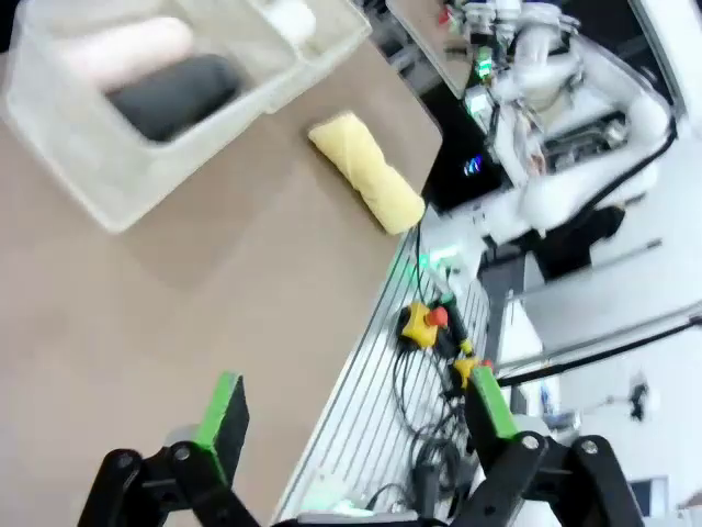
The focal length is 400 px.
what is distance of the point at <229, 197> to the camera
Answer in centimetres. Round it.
47 cm

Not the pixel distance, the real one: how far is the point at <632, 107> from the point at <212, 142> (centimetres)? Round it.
85 cm

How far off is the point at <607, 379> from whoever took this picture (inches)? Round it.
86 in

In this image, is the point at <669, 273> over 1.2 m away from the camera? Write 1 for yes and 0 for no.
1

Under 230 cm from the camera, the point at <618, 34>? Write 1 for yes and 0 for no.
0

